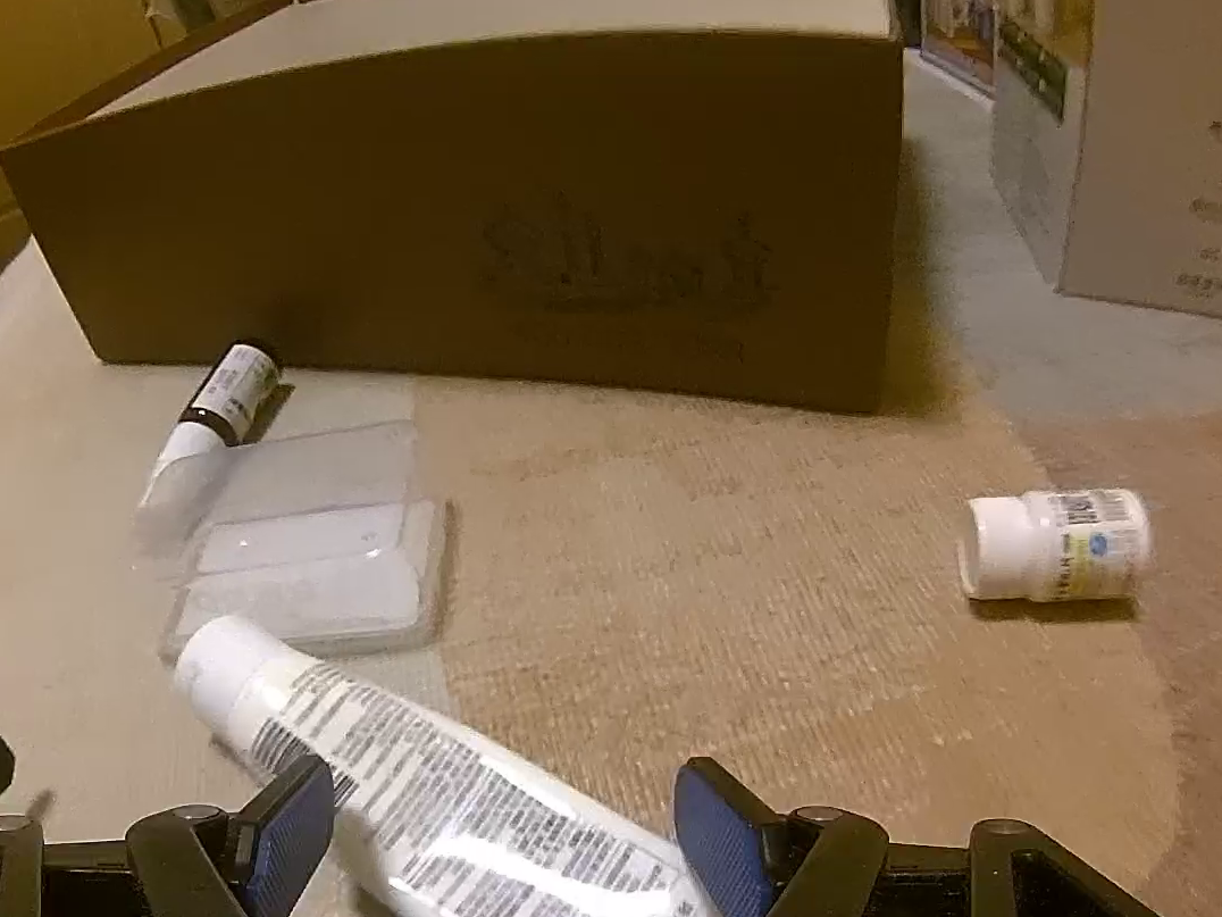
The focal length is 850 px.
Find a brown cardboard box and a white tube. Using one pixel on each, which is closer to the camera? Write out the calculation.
Brown cardboard box: pixel (496, 160), depth ≈ 22.2 cm
White tube: pixel (509, 868), depth ≈ 16.3 cm
Depths: 16.3 < 22.2
Answer: white tube
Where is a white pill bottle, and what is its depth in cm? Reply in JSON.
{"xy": [1039, 545], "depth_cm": 17.1}
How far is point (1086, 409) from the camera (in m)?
0.226
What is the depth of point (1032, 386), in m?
0.237
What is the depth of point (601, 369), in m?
0.268
